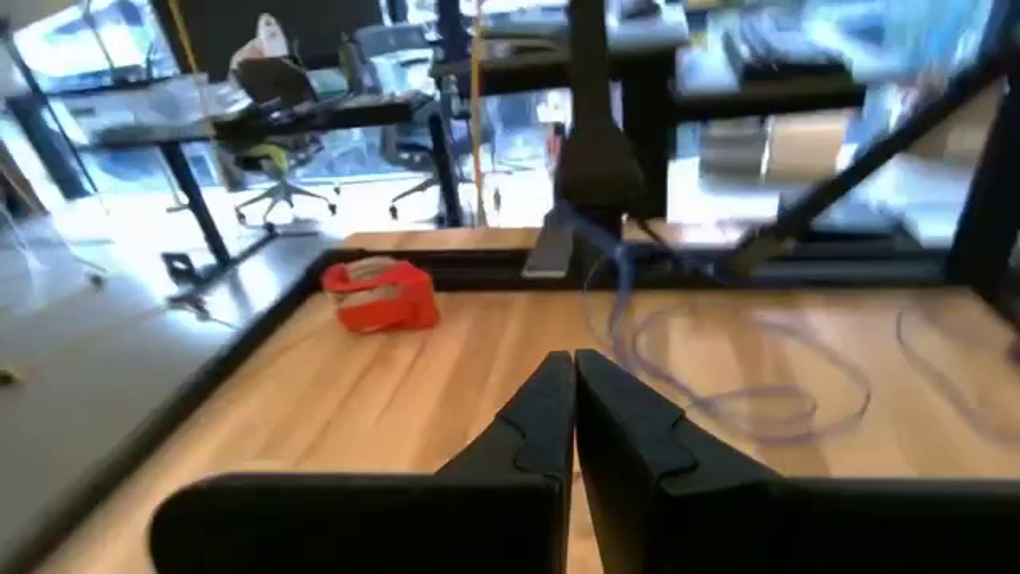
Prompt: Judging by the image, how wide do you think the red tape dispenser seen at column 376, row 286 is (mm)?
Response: 111 mm

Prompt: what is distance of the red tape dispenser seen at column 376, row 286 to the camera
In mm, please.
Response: 550 mm

